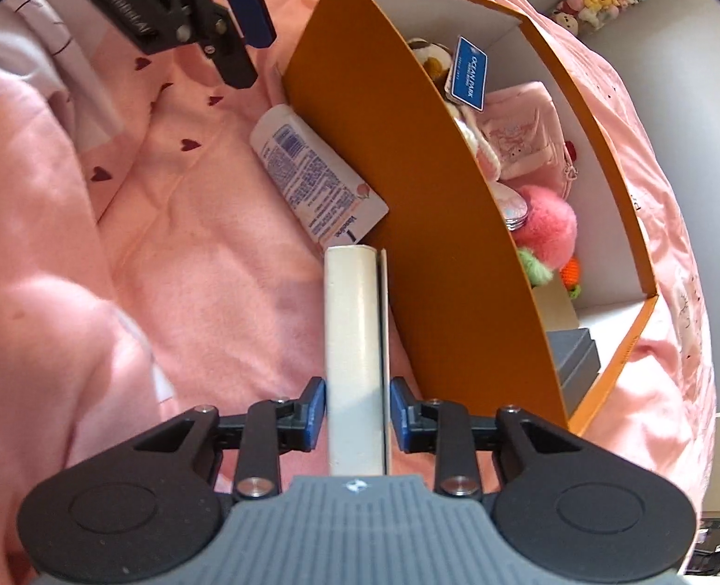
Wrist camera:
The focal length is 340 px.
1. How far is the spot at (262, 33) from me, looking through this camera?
The range from the camera to the spot at (262, 33) is 15.3 centimetres.
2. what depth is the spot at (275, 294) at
The spot at (275, 294) sits 20.3 centimetres from the camera.
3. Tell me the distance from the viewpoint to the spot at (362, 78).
The scene depth at the spot at (362, 78) is 17.1 centimetres.
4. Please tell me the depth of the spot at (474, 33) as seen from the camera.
Along the camera's viewing axis, the spot at (474, 33) is 24.8 centimetres out.
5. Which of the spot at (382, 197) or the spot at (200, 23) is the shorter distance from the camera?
Of the two, the spot at (382, 197) and the spot at (200, 23), the one nearest the camera is the spot at (200, 23).
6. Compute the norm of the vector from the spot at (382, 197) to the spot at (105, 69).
Measured in 3D, the distance from the spot at (382, 197) to the spot at (105, 69) is 19.9 centimetres.
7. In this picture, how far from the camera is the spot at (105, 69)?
The camera sees the spot at (105, 69) at a depth of 13.7 centimetres.
